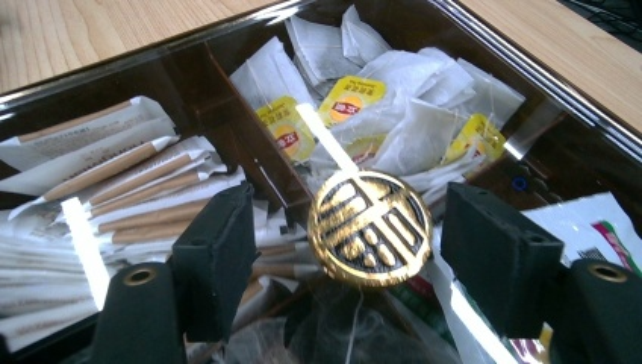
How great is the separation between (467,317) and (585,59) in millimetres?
267

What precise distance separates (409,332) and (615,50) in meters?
0.306

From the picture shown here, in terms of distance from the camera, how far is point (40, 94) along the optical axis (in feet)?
0.436

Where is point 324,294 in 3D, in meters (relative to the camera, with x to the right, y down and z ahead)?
(0.002, 0.037, 0.109)

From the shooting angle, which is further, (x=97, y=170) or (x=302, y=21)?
(x=302, y=21)

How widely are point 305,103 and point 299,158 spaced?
0.027 metres

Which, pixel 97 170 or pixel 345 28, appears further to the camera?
pixel 345 28

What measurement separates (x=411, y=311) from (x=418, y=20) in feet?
0.545

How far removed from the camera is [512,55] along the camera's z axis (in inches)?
6.33

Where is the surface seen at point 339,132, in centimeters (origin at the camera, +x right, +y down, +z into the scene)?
(0.8, -2.1, 13.6)

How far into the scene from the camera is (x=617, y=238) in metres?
0.117

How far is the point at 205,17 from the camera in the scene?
0.846 ft

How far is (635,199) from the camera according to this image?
14.5 centimetres

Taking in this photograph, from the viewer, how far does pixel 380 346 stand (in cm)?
9.6

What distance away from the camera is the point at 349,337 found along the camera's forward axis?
98mm

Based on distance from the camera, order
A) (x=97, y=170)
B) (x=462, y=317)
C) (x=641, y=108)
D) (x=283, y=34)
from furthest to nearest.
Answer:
(x=641, y=108), (x=283, y=34), (x=97, y=170), (x=462, y=317)

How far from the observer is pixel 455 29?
0.179m

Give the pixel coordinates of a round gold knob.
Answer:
(370, 228)
